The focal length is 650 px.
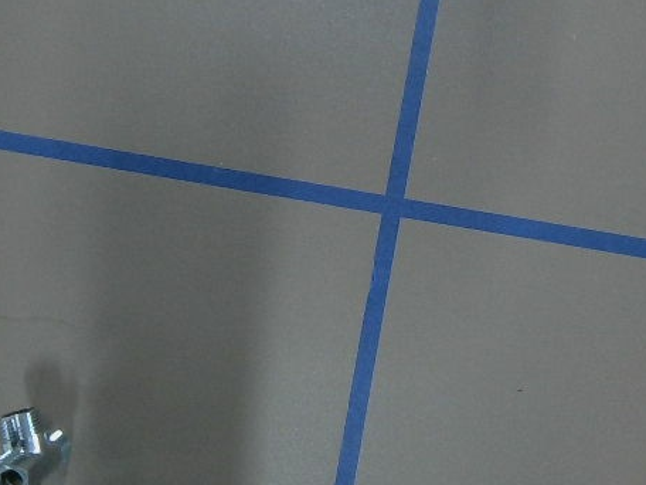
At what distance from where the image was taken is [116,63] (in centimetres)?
34.0

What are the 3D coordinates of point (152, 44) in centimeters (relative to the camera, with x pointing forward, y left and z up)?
(33.9, 9.1, 10.5)

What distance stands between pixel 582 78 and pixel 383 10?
4.35 inches

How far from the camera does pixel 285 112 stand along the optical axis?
342mm

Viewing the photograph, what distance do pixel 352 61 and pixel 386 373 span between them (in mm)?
165

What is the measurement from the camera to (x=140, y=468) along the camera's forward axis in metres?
0.350

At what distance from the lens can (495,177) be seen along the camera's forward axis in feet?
1.131

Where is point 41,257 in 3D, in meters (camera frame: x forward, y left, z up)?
(0.344, 0.150, -0.008)

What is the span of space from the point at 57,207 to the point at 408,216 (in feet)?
0.611

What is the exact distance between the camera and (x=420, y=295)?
347mm

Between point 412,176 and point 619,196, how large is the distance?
10.8 cm

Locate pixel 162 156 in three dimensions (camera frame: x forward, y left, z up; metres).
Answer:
(0.342, 0.085, 0.045)

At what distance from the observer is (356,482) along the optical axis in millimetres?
351

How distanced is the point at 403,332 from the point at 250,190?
0.360 ft

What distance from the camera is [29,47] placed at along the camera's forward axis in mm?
339

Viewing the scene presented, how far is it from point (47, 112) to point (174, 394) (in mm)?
165

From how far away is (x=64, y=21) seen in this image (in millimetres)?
338

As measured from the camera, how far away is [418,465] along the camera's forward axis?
1.152 feet
